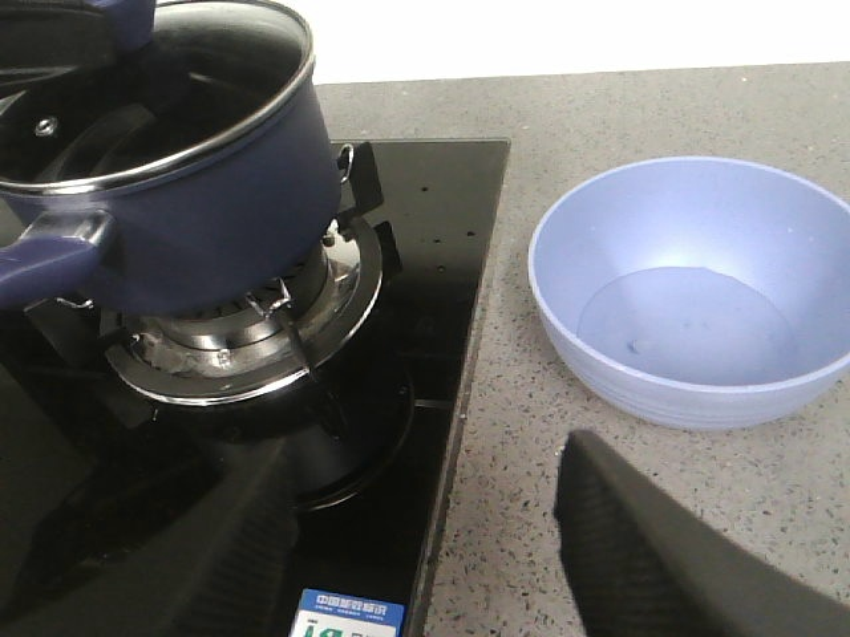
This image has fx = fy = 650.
**Question:** What's the left-right and up-down distance between where the gripper is pointing and the pot located at <169, 173>? Use a full sentence.
**Answer:** The gripper is lined up with the pot located at <169, 173> once it moves 4.1 inches to the left and 1.1 inches up.

**Question:** How far is it, along the gripper's heading, from the fingertips to the lighter blue bowl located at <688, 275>? Use a full sentence.
**Answer:** In the pointing direction, the distance still to close between the jaws and the lighter blue bowl is 9.7 inches.

**Question:** Looking at the image, how far left or right of the fingertips is the lighter blue bowl? Use a full sentence.
**Answer:** The side-to-side move that centers the gripper on the lighter blue bowl is 5.8 inches to the right.

**Question:** Along the gripper's pointing direction, would the pot located at <169, 173> lie beyond a 10 inches advance? (Y/N)
**Answer:** N

